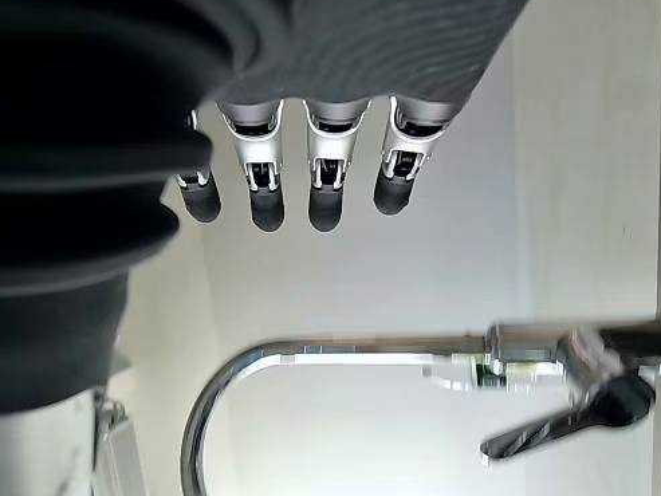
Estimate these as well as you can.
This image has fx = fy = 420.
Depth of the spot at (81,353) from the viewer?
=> 6 cm
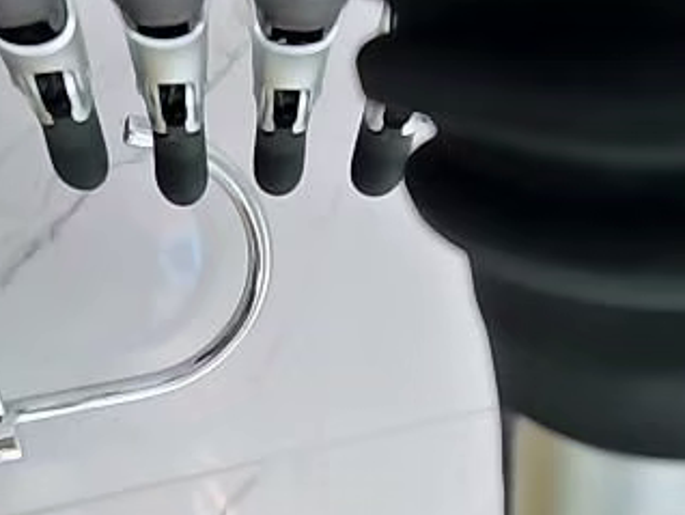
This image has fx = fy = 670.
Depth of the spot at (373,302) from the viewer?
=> 68 cm
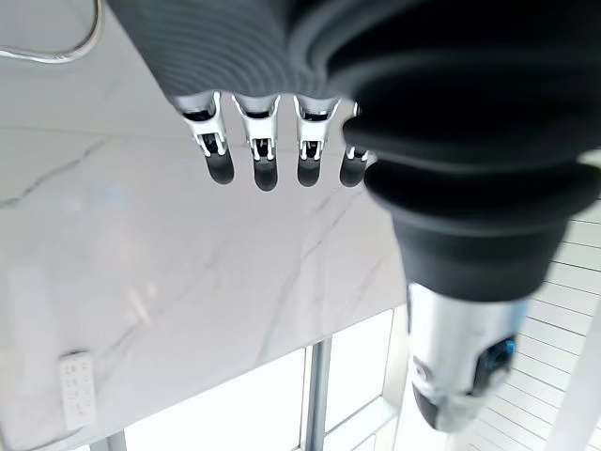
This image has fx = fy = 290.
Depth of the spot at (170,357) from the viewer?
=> 88 cm
